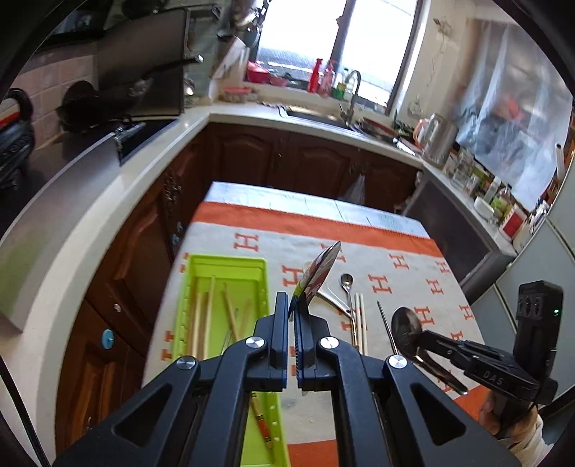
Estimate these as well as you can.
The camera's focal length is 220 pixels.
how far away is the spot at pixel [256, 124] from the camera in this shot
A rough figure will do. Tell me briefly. It's roughly 83 cm from the lens.
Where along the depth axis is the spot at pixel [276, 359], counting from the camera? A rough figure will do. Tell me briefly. The camera is 7 cm from the spot at pixel [276, 359].
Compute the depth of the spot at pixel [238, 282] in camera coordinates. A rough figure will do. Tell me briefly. The camera is 35 cm from the spot at pixel [238, 282].
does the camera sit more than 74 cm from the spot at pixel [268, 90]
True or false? true
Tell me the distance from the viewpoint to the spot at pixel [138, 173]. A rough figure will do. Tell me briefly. It's roughly 35 cm from the lens.
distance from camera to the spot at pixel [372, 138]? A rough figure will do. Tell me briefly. Estimated at 102 cm.
